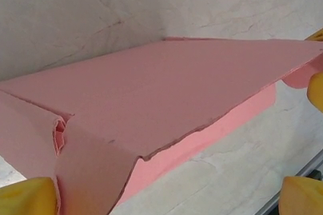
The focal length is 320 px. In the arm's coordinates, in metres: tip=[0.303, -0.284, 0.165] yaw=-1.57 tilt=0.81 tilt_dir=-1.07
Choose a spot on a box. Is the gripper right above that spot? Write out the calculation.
Box: at (154, 98)
Going straight down, the gripper lands at: (11, 115)
Offset right in the picture: about 0.024 m
Offset up in the picture: about 0.021 m
Picture right, in the arm's axes = (cos(yaw), sin(yaw)) = (cos(-1.57), sin(-1.57)) = (0.001, -1.000)
Picture up, in the arm's axes = (-sin(yaw), cos(yaw)) = (1.000, 0.001)
Move = offset right * picture right + offset up * picture up = 0.024 * (0.001, -1.000) + 0.021 * (1.000, 0.001) = (0.021, -0.024) m
New position = tip + move = (0.303, -0.284) + (0.021, -0.024) = (0.324, -0.308) m
Length of the move = sqrt(0.021^2 + (-0.024)^2) = 0.032 m
Lined up (within 0.02 m)? 0.032 >= 0.02, so no
